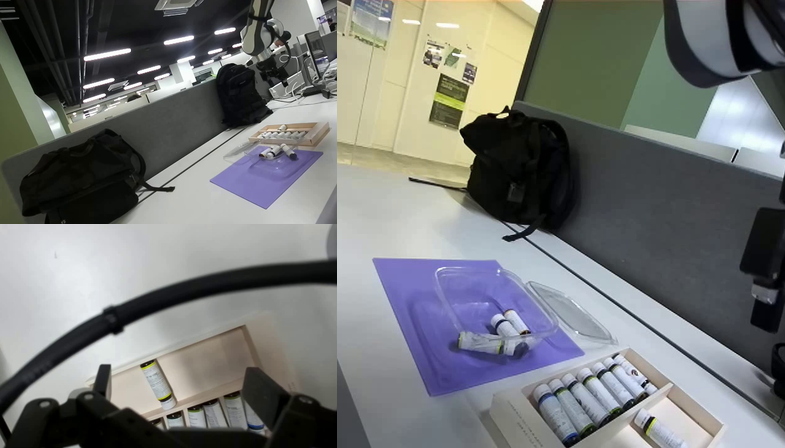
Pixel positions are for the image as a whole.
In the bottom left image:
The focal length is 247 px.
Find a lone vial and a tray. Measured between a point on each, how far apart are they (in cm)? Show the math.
Lone vial: at (157, 382), depth ≈ 36.9 cm
Tray: at (215, 354), depth ≈ 37.7 cm
Offset across the image ≈ 9.9 cm
Depth offset = 37.7 - 36.9 = 0.8 cm
Total distance = √(offset across the image² + depth offset²) = √(9.9² + 0.8²) = 9.9 cm
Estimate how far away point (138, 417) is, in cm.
9.3
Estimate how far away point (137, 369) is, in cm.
39.1
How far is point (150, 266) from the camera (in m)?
0.38
